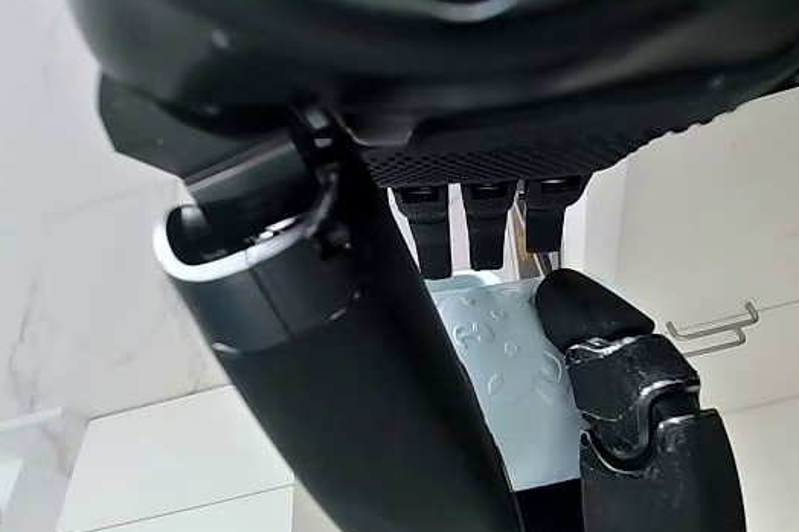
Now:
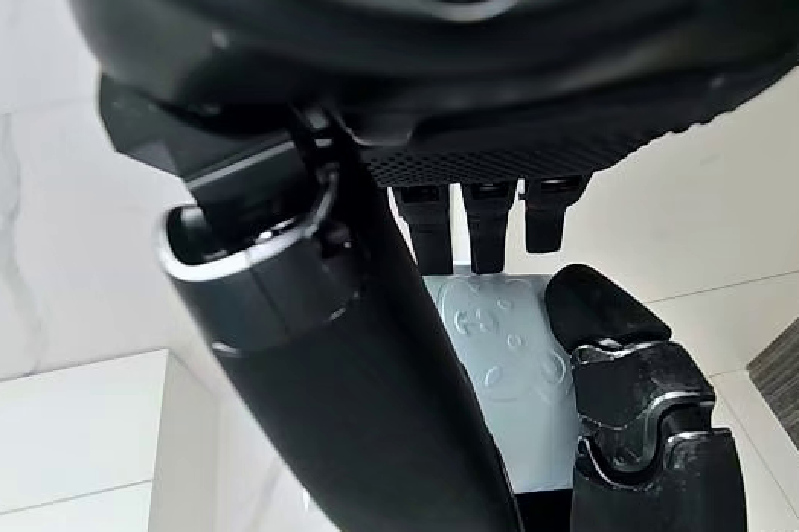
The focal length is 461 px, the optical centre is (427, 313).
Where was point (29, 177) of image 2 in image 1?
hidden
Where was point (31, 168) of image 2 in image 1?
hidden
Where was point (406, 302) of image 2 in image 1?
on the gripper
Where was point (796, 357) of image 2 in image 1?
out of view
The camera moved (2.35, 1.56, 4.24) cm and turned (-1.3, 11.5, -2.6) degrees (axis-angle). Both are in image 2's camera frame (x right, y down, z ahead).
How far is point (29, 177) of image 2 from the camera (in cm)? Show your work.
Same point in image 1: hidden, so can't triangulate
Depth by eye ≈ 72.7 cm
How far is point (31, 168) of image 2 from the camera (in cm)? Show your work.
Same point in image 1: hidden, so can't triangulate
Depth by eye ≈ 71.6 cm
